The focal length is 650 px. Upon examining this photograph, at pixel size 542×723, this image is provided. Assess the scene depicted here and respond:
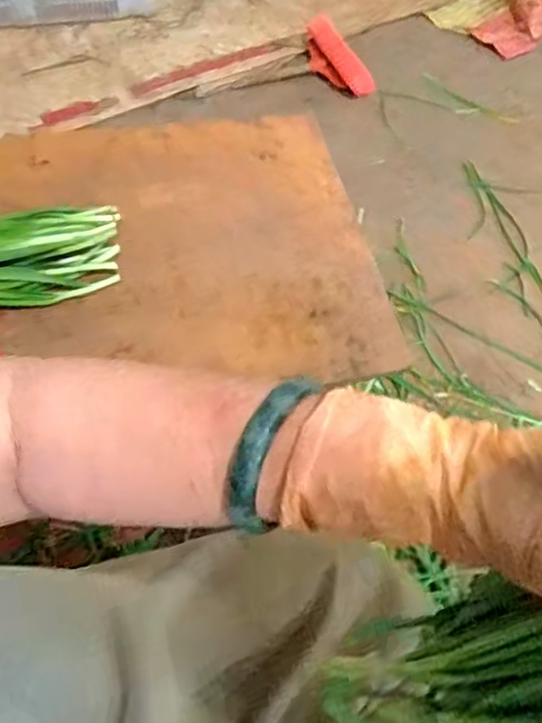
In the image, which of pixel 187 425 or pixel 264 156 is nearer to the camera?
pixel 187 425

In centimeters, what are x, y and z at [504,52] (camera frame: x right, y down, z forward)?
(57.3, -75.9, 145.1)

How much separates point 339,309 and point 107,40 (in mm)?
1104

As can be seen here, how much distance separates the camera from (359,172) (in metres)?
1.206

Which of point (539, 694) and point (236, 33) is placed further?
point (236, 33)

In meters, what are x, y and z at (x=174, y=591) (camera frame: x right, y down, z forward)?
(-0.062, 0.153, 0.473)

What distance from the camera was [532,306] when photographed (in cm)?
106.9

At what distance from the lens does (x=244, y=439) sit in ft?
0.866

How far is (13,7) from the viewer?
1.336 meters

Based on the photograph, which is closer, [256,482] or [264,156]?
[256,482]

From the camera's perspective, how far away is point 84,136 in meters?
0.748

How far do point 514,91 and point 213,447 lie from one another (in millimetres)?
1433

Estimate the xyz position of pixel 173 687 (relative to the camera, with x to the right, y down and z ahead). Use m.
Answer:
(-0.059, 0.205, 0.454)

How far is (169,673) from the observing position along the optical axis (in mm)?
457

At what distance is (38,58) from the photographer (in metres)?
1.443

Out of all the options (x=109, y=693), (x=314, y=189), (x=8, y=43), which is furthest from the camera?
(x=8, y=43)

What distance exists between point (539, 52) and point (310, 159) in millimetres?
1028

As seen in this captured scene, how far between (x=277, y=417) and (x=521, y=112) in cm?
138.1

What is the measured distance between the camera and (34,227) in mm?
661

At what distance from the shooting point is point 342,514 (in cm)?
25.5

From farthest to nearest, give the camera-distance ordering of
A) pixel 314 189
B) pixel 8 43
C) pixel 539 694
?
1. pixel 8 43
2. pixel 314 189
3. pixel 539 694

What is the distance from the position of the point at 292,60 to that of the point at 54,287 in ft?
3.222

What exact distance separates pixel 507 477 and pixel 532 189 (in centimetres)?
118.9
